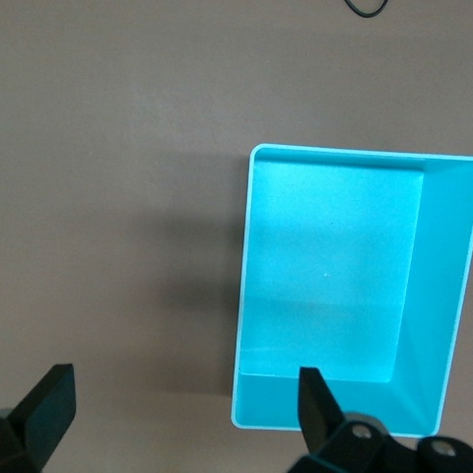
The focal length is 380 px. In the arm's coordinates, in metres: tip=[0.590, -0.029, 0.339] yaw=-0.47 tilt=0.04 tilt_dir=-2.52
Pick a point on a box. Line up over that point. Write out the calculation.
Box: at (331, 286)
Where the gripper would land: (208, 245)
Gap right in the image ≈ 0.164 m
Gap up in the image ≈ -0.059 m
Image right, in the arm's axes = (cos(yaw), sin(yaw)) = (cos(-0.47), sin(-0.47)) = (0.892, -0.453)
Image up, in the arm's axes = (-sin(yaw), cos(yaw)) = (0.453, 0.892)
Move = gap right × image right + gap up × image up = 0.164 × (0.892, -0.453) + (-0.059) × (0.453, 0.892) = (0.120, -0.127) m
Goal = tip + move = (0.590, -0.029) + (0.120, -0.127) = (0.710, -0.156) m
Distance to move = √(0.120² + (-0.127)²) = 0.175 m
Lined up before the move (within 0.02 m)? 0.175 ≥ 0.02, so no
